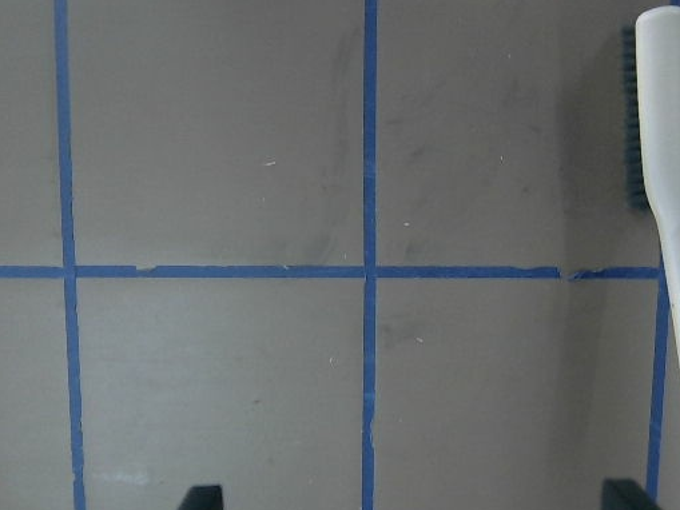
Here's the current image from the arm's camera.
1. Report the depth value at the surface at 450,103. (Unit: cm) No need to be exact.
49
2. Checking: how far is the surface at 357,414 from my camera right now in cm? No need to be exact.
51
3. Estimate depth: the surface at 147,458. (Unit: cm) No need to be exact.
52
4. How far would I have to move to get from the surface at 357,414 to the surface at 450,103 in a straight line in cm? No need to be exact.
26
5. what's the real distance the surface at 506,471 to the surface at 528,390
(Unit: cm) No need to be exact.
7
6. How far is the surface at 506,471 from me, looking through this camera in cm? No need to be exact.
51
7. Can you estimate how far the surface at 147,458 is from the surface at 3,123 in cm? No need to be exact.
30
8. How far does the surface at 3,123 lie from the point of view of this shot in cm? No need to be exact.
51
